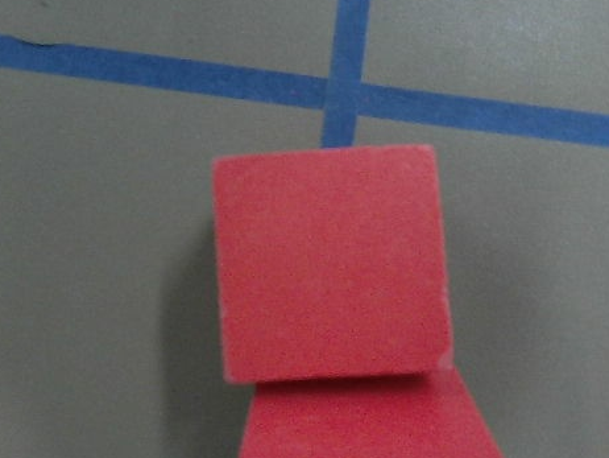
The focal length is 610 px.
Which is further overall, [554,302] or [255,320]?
[554,302]

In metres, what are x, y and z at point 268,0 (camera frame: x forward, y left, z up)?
(0.187, 0.011, 0.071)

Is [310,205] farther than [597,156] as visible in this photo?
No

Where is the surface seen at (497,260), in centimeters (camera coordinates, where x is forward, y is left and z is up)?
(18.4, -5.8, -1.0)

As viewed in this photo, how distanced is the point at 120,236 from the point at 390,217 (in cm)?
9.0

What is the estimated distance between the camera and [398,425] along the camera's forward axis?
125 mm

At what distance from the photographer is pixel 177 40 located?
18.7cm

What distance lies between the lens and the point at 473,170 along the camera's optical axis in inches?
7.27

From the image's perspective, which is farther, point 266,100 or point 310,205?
point 266,100

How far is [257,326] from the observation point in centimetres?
13.5

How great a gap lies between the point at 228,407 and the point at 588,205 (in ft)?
0.41

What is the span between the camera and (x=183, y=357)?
18.3 cm

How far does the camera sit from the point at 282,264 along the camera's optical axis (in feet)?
0.44

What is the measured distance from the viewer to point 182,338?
0.18 metres

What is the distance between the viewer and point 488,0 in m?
0.19

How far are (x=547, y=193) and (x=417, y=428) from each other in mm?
94

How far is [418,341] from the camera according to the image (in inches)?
5.30

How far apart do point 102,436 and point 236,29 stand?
0.424ft

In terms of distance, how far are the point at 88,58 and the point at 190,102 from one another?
0.03m

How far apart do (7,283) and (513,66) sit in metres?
0.17

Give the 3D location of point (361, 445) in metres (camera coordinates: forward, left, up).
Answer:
(0.119, -0.011, -0.042)
